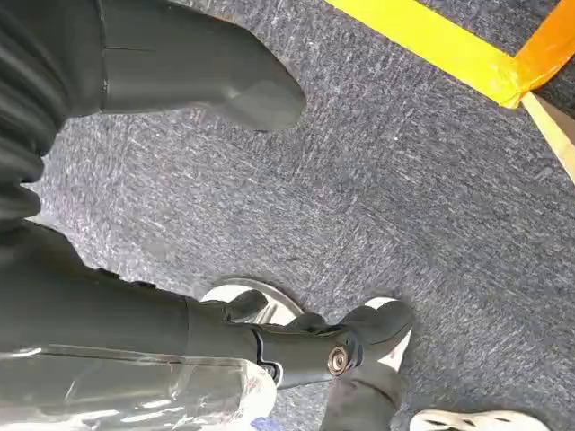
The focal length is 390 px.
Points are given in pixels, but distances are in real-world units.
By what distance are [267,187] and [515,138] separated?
41.7cm

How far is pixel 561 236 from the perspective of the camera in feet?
1.874

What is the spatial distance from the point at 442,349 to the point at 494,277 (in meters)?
0.202

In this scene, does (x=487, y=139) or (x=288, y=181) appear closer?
(x=487, y=139)

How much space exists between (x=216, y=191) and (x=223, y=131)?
130 millimetres

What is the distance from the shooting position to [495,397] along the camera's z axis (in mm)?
755

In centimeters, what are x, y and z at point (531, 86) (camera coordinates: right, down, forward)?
(32.1, -17.0, 49.3)

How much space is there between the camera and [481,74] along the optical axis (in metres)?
0.515

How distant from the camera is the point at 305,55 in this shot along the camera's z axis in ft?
1.950

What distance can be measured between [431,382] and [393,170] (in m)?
0.481

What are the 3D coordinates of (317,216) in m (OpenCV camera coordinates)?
(0.057, 0.003, 0.723)

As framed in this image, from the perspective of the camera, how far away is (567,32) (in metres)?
0.458

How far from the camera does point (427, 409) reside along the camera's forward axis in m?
0.842

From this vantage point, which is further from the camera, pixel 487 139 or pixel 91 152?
pixel 91 152

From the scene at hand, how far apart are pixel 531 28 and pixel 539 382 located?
2.034ft

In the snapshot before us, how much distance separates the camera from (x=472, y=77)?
1.709ft

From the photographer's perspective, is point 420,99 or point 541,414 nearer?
point 420,99

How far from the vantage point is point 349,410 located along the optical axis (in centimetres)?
69.2

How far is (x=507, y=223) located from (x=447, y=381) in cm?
38.4

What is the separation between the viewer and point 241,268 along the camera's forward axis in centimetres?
86.0

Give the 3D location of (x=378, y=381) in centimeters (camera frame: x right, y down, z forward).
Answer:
(17.2, 31.3, 72.1)
